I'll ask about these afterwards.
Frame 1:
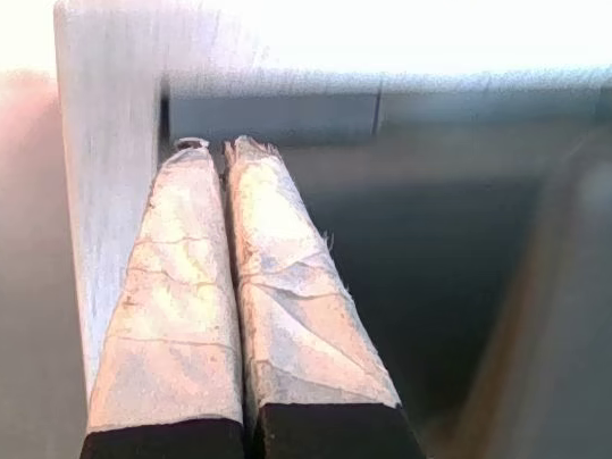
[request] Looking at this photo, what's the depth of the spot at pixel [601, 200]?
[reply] 34.9cm
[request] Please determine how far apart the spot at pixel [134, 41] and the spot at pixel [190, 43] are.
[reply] 2.1cm
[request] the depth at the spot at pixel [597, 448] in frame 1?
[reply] 41.6cm
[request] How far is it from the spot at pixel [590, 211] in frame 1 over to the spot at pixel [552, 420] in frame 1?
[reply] 11.2cm
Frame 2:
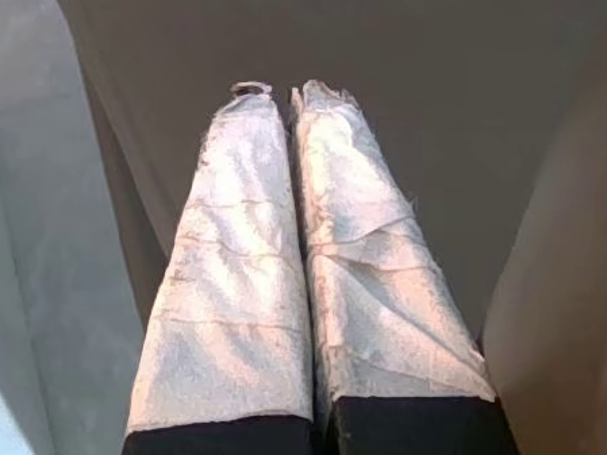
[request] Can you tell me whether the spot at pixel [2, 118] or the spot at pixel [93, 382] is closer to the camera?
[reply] The spot at pixel [93, 382]
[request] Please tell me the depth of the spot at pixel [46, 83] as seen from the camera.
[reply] 128.1cm
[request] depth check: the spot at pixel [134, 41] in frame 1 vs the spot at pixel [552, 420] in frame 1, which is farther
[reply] The spot at pixel [552, 420] in frame 1
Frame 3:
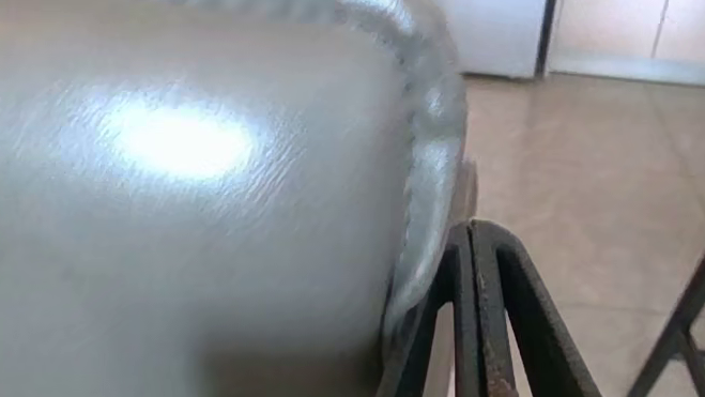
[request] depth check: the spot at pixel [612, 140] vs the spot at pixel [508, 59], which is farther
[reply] The spot at pixel [508, 59]
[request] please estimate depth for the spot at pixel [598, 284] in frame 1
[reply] 36.5cm
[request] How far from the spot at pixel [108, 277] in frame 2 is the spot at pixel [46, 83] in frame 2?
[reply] 39.5cm
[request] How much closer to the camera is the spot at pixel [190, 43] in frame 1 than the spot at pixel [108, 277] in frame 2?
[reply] 76.3cm
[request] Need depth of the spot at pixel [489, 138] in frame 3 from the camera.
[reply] 182.3cm
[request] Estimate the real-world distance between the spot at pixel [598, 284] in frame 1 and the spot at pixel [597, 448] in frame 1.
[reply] 10.2cm
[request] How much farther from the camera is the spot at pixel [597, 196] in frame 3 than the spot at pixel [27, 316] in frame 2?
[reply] 58.4cm
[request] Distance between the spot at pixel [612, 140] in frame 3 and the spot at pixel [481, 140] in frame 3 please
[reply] 36.7cm
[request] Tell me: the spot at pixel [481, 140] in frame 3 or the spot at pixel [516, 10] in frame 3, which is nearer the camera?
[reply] The spot at pixel [481, 140] in frame 3
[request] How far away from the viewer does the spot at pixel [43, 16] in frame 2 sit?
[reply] 138.1cm
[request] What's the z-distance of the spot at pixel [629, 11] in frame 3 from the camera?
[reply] 217.2cm
